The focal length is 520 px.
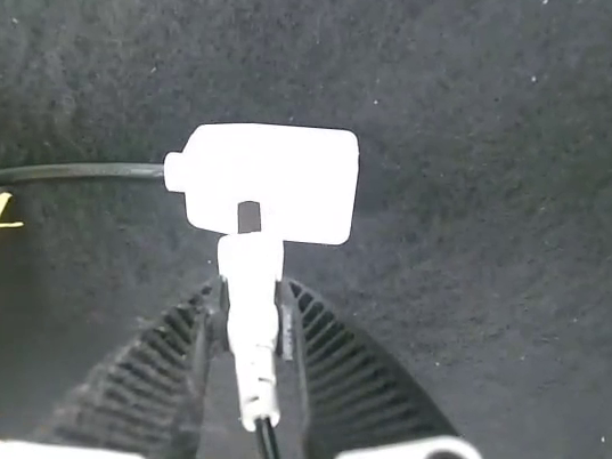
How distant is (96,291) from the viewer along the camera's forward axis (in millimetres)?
187

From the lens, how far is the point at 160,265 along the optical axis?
0.591 ft

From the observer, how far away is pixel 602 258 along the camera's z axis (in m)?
0.175

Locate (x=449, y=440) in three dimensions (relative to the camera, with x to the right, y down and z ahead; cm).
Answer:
(2.2, 3.3, 8.2)

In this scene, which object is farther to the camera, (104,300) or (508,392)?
(508,392)

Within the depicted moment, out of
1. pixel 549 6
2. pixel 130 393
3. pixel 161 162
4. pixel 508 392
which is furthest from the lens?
pixel 508 392

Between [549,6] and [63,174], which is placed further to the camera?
[63,174]

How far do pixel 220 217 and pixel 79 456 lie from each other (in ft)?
0.272

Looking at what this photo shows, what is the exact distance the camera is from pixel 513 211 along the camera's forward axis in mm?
167

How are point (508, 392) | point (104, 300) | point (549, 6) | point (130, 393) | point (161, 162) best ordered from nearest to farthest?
point (130, 393) < point (549, 6) < point (161, 162) < point (104, 300) < point (508, 392)

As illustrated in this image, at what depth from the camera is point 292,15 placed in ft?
0.445

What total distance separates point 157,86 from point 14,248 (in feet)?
0.271

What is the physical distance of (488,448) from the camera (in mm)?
229

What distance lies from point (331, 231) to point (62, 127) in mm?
87

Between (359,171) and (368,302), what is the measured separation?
0.052 metres

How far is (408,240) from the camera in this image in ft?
0.567

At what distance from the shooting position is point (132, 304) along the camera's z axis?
0.622 feet

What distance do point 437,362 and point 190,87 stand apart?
13.6 centimetres

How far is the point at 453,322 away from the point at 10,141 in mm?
161

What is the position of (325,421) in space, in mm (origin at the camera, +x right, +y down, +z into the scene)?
(3, 32, 87)

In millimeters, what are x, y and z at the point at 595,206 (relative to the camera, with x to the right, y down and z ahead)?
(89, -7, 165)

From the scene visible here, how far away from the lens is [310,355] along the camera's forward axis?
0.104 meters

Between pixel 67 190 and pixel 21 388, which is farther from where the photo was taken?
pixel 21 388
